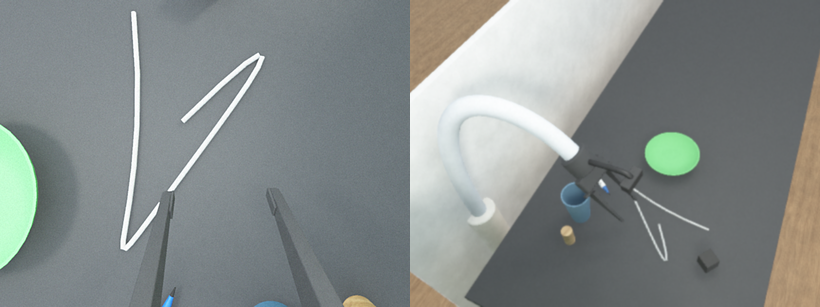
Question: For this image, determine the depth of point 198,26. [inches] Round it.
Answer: 9

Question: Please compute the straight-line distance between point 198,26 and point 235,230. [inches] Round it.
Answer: 8

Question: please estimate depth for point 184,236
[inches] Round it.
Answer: 9

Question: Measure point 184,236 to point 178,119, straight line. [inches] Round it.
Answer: 5

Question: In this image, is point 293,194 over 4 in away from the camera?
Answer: yes

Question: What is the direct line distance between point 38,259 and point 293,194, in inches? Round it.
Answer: 11

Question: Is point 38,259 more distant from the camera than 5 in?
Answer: yes

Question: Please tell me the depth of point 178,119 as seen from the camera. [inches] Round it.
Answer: 9

